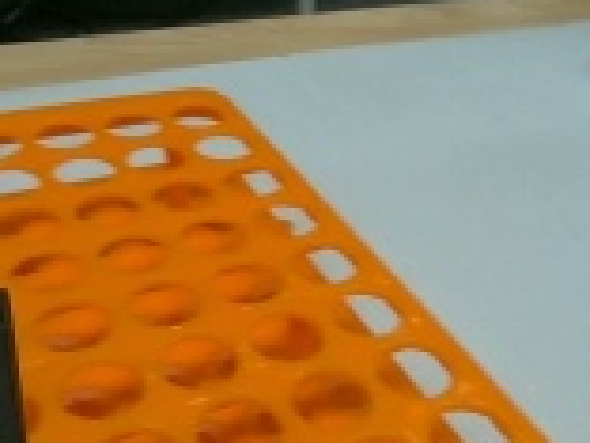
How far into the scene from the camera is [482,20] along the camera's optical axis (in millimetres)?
583

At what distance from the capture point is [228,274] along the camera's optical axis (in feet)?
0.721

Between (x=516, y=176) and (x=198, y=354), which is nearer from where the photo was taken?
(x=198, y=354)

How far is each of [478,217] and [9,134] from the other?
7.17 inches

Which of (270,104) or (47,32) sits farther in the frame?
(47,32)

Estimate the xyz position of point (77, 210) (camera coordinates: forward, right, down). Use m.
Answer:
(0.237, -0.061, -0.003)

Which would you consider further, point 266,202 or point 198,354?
point 266,202

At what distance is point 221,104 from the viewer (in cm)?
29.7

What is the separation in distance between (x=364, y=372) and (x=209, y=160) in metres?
0.102

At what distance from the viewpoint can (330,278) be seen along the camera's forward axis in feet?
0.856

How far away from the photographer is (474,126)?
0.405m

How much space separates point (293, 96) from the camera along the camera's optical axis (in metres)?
0.416

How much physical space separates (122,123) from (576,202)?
0.195 metres

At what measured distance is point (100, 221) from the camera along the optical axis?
0.238m

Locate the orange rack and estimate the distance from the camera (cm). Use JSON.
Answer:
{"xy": [172, 350], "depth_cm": 19.3}

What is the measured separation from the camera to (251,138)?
27.9 cm

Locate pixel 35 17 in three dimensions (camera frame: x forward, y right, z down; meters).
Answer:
(2.031, -0.608, -0.478)

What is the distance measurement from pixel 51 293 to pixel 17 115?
0.093 m
